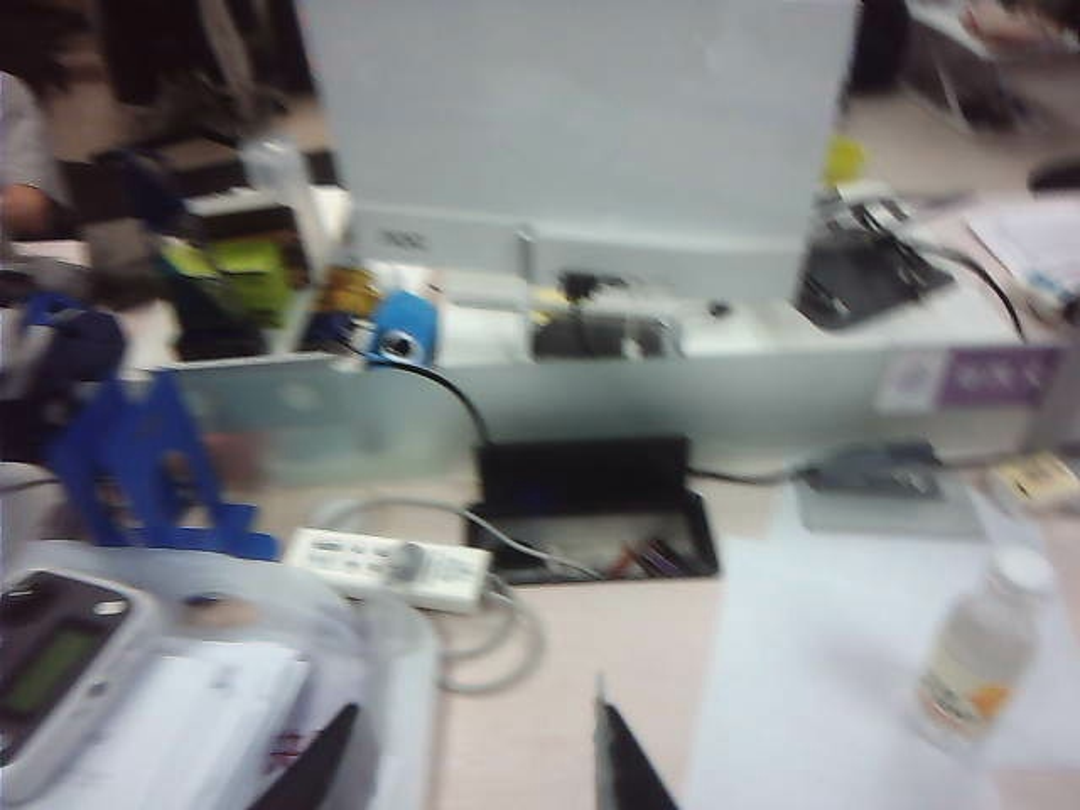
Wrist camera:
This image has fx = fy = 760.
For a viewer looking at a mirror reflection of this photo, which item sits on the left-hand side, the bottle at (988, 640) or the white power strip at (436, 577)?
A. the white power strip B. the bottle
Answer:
B
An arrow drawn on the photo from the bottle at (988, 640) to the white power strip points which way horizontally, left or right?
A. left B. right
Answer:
A
